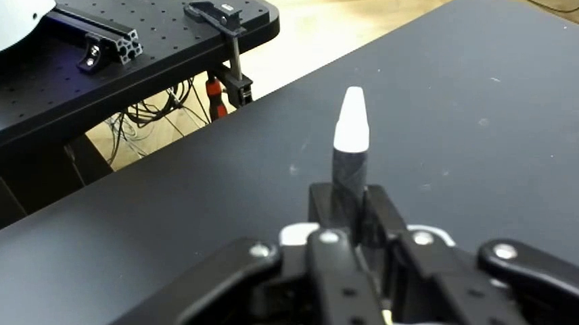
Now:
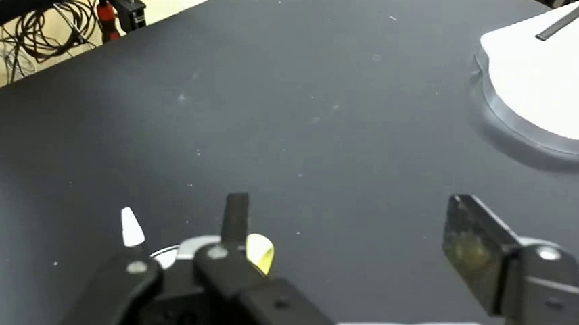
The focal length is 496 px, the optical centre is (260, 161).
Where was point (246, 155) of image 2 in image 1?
hidden
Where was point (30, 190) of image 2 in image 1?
[162, 260]
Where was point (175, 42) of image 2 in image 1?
[282, 115]
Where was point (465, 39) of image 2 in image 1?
[578, 98]
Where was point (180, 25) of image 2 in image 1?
[286, 99]
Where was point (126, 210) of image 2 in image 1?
hidden
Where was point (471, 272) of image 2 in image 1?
on the gripper
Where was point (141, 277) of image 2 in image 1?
on the gripper
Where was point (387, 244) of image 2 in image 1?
hidden
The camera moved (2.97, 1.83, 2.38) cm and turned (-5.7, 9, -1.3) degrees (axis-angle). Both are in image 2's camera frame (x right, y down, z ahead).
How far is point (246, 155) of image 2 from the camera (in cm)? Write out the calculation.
Match in image 1: hidden, so can't triangulate
Estimated depth: about 43.5 cm
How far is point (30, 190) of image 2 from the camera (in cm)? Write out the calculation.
Match in image 1: (162, 260)
Lens distortion: small
Without the rotation = (162, 260) rotated by (5.7, -9, 1.3) degrees = (78, 210)
Shift in x = 78 - 30 = 48 px
Pixels from centre = 78 - 260 = -182 px
Depth = (focal length * move right - pixels from centre * move ahead) / shift = (496 * 2.97 - (-182) * 2.38) / 48 = (1473.12 - (-433.16)) / 48 = 1906.28 / 48 = 39.7 cm
